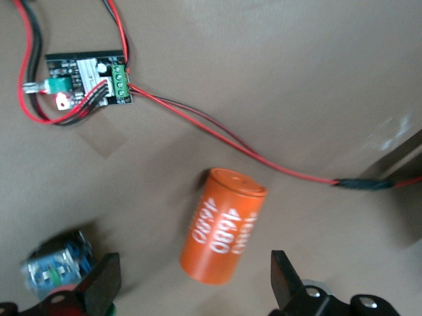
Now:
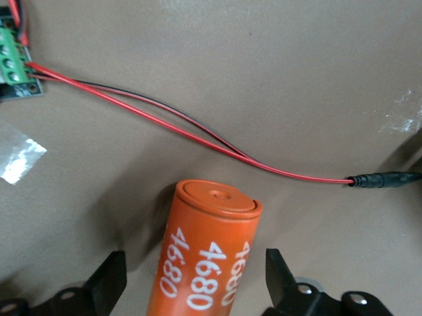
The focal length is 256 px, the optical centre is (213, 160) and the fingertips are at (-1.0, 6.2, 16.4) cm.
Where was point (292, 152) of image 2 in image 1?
[293, 156]
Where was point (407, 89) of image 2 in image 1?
[388, 116]
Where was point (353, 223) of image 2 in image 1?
[335, 215]
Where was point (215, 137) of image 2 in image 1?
[240, 141]
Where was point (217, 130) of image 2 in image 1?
[241, 136]
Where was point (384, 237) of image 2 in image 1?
[361, 229]
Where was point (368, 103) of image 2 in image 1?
[356, 125]
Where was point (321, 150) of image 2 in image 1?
[315, 156]
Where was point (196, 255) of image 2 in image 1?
[221, 216]
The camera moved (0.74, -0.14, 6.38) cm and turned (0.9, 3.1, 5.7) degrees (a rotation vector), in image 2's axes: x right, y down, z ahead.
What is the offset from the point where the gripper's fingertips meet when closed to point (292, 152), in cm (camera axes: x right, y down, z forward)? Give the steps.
Same point in image 1: (293, 156)
Lens distortion: small, but the shift is too small to rely on once the turn is undone
Estimated depth ≈ 16.1 cm
Right of the camera = (x - centre x) * depth / focal length = (292 - 213) * 16.1 / 256 = 5.0 cm
Down from the camera = (y - centre y) * depth / focal length = (152 - 160) * 16.1 / 256 = -0.5 cm
From the fingertips = (right, down, depth) - fingertips = (5.0, -0.5, 16.1) - (-1.0, 6.2, 16.4) = (6.0, -6.7, -0.3) cm
Between the fingers? no
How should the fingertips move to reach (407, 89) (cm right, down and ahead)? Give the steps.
Same point in image 1: (388, 116)
Lens distortion: small
Corrected for the turn = (388, 116) rotated by (-0.9, -3.1, -5.7) degrees = (363, 106)
Shift in x = 363 - 407 = -44 px
Pixels from centre = 363 - 213 = 150 px
Depth = (focal length * move right - pixels from centre * move ahead) / shift = (256 * 0.74 - 150 * 6.38) / (-44) = (189.44 - 957) / (-44) = -767.56 / (-44) = 17.4 cm
Right of the camera ≈ 13.3 cm
Down from the camera ≈ -5.0 cm
From the fingertips = (right, down, depth) - fingertips = (13.3, -5.0, 17.4) - (-1.0, 6.2, 16.4) = (14.3, -11.2, 1.0) cm
Between the fingers? no
